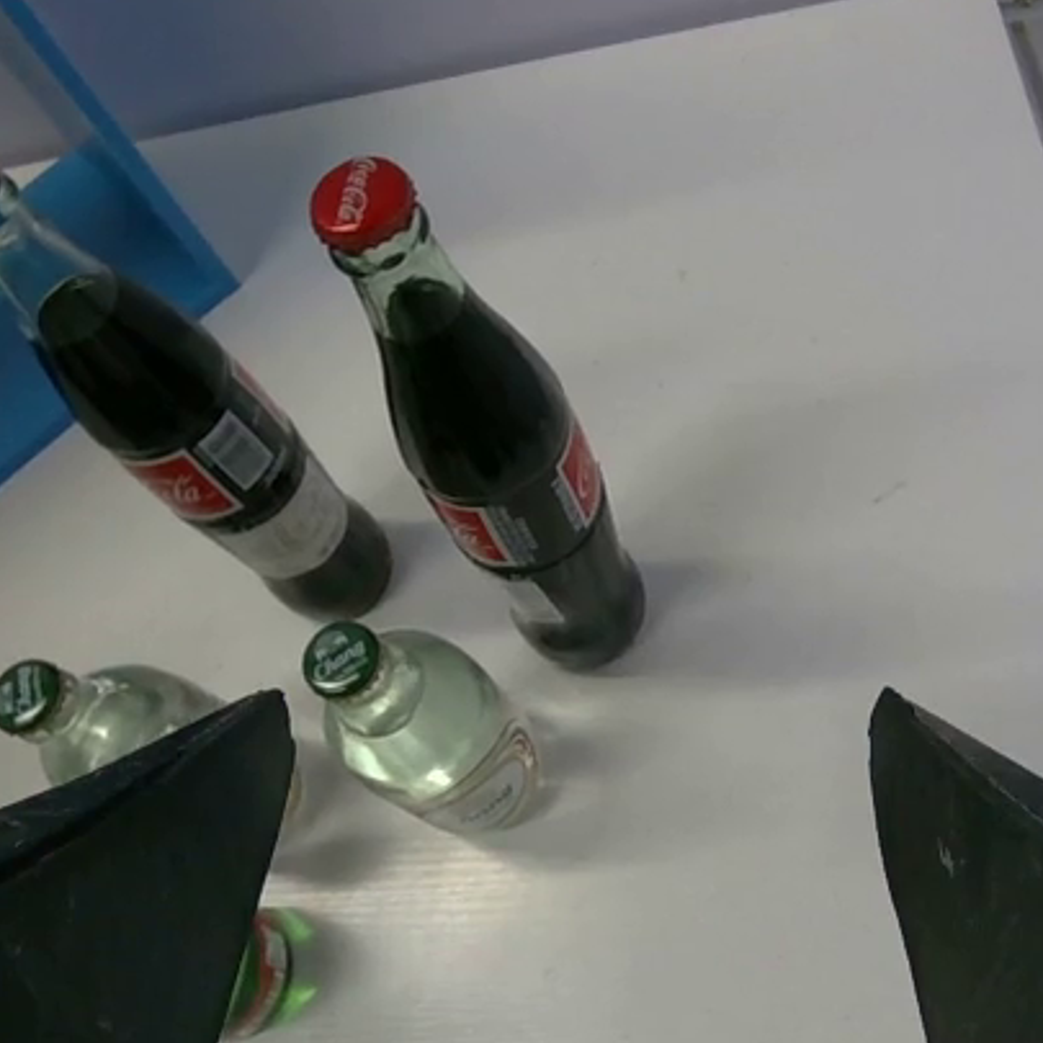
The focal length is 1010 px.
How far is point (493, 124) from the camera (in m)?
0.66
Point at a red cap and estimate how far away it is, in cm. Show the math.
Pixel: (364, 202)
Endpoints: (315, 225), (408, 179)
Size in the image = sqrt((408 - 315)**2 + (225 - 179)**2) = 104 px
True size ~ 2.6 cm
Depth = focal length * true size / size in the image = 1010 * 2.6 / 104 = 25.2 cm
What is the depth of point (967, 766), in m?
0.11
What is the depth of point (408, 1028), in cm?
44.5
